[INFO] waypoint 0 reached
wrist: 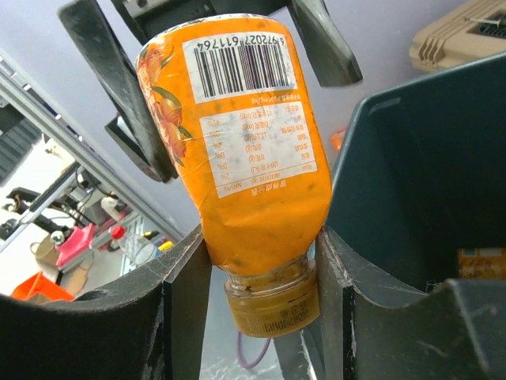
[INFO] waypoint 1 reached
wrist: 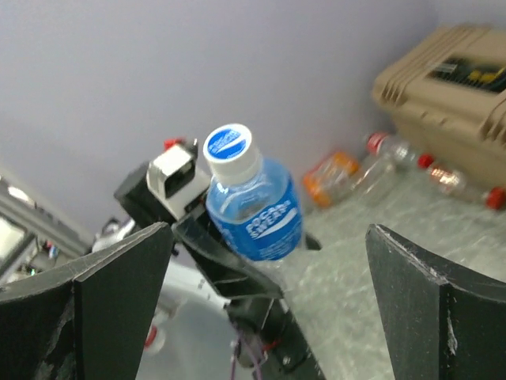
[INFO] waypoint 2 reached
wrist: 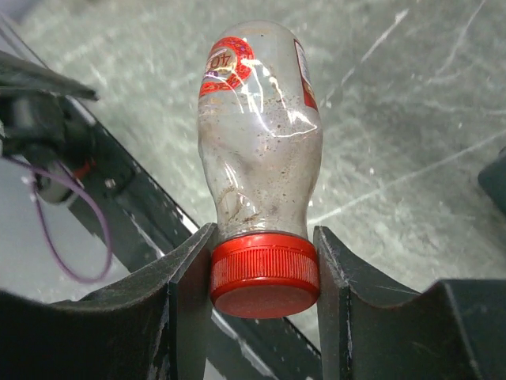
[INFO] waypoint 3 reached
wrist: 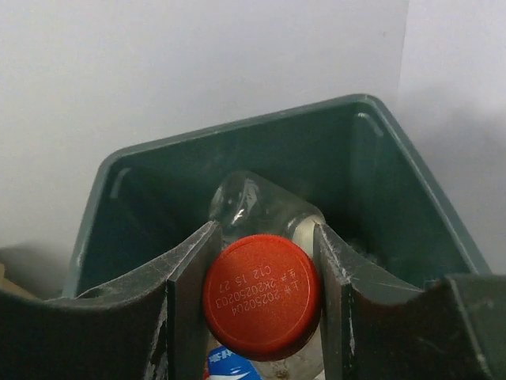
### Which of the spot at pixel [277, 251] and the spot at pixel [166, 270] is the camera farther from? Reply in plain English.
My answer is the spot at pixel [277, 251].

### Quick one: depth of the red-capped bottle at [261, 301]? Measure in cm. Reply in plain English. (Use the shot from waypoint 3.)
The depth is 10.7cm.

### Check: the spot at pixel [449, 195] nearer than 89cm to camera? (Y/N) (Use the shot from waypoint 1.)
Y

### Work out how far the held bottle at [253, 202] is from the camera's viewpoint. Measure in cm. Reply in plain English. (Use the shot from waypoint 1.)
22.4cm from the camera.

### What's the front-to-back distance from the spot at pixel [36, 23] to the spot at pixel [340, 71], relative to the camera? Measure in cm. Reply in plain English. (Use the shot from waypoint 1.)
Roughly 16.9cm farther from the camera.

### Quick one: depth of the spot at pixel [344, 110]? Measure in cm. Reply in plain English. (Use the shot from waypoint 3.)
I'd say 31.9cm.

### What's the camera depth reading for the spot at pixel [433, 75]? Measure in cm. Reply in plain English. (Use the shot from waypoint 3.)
Roughly 44.8cm from the viewpoint.

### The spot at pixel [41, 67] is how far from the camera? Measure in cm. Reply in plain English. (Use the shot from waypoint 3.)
It's roughly 39.3cm from the lens.

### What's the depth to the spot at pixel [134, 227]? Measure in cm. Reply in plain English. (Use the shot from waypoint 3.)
Roughly 34.2cm.

